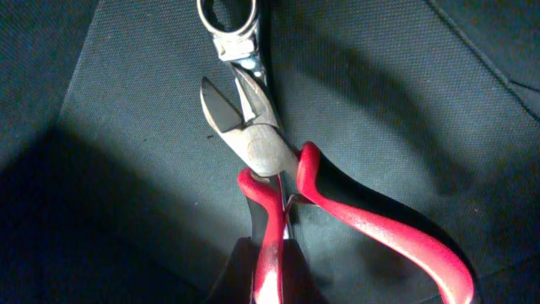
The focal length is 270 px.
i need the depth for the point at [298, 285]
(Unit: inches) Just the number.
2.4

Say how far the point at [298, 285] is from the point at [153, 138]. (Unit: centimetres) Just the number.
8.9

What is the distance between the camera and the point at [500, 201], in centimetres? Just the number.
10.5

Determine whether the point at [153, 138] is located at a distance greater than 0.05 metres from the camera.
yes

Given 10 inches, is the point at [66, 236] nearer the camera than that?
yes

